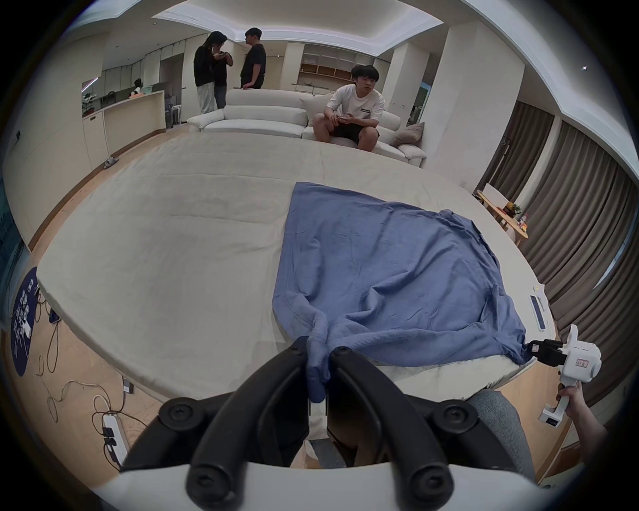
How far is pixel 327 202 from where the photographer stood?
45.6 centimetres

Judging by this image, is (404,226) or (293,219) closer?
(293,219)

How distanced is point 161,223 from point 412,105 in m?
4.214

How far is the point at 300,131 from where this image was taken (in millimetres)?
1681

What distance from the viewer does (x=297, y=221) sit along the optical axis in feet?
1.266

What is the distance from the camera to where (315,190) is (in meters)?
0.485

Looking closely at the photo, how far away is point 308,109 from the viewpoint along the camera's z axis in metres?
1.767

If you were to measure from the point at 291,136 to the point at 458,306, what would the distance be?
6.501ft

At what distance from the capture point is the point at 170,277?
242 millimetres

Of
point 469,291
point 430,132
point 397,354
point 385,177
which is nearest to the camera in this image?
point 397,354

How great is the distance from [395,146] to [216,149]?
2050mm

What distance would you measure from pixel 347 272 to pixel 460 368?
0.273 meters

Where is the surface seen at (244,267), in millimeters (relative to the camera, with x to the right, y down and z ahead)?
(-120, 18, 288)

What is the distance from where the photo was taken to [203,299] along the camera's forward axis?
237 mm

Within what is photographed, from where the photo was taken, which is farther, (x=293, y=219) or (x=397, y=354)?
(x=293, y=219)

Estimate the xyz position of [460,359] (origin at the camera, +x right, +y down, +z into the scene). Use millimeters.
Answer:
(234, 172, 226)

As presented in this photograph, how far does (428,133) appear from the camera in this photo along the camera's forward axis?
1611 millimetres

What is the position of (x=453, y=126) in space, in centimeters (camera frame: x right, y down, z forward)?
(135.0, -130.4, 128.4)

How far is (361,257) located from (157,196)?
54.3cm

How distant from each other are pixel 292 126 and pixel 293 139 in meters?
1.319

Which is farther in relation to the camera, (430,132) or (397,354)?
(430,132)

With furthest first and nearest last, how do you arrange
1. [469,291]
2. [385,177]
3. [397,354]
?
[385,177]
[469,291]
[397,354]

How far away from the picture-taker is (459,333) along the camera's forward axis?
26.0 centimetres
